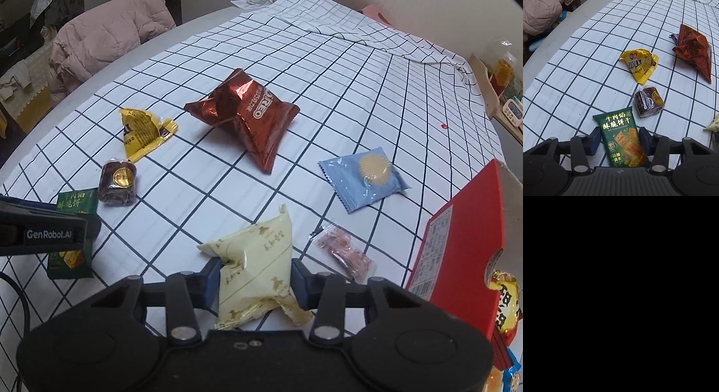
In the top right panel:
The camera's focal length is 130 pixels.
line length the checked tablecloth at (568, 79) to the green rectangular biscuit packet at (624, 138) (mm): 131
3D dist the surface at (593, 45) to the surface at (683, 63) (mm): 175
distance camera to the green rectangular biscuit packet at (624, 138) (mm): 145
the checked tablecloth at (568, 79) distance from viewpoint (mm): 203
